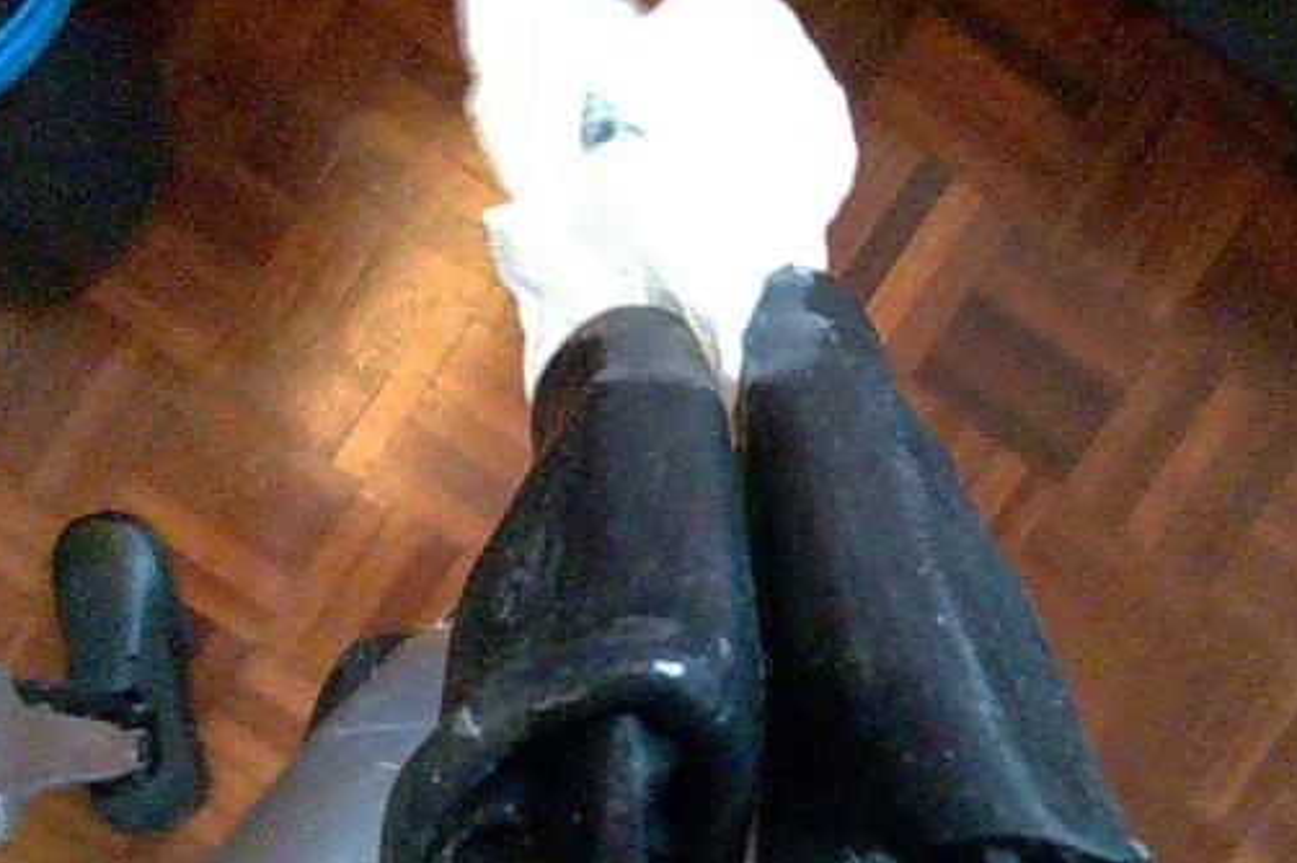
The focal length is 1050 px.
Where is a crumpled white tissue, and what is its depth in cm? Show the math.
Position in the image: (636, 109)
Endpoints: (494, 172), (853, 132)
Size in the image = √((853 - 494)² + (172 - 132)²) = 361 px
True size ≈ 3.6 cm
Depth = focal length · true size / size in the image = 1050 · 3.6 / 361 = 10.5 cm
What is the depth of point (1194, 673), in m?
0.740
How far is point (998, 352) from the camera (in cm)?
70.6
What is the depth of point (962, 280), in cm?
69.7
